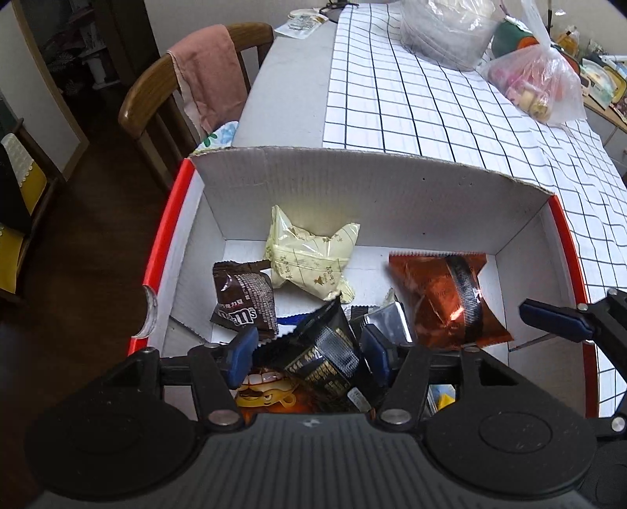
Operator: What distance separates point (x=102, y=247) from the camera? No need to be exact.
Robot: 1079 mm
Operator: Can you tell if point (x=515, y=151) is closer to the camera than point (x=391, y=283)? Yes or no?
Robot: no
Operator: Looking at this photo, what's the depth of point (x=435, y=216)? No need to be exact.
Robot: 216 mm
